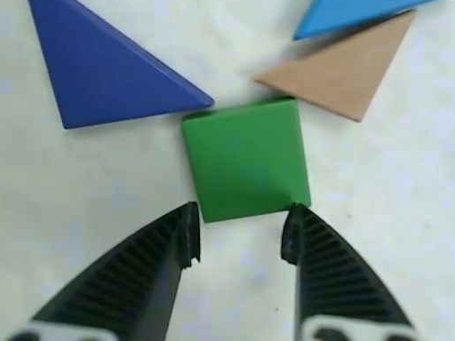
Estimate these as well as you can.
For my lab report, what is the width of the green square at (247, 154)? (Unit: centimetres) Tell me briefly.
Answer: Something like 3.5 cm.
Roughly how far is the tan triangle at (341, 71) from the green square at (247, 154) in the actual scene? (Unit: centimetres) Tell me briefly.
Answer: 3.6 cm or so.
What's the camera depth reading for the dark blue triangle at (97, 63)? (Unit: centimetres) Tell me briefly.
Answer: Its depth is about 11.7 cm.
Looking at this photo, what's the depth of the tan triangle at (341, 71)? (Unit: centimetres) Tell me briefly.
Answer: I'd say 11.2 cm.
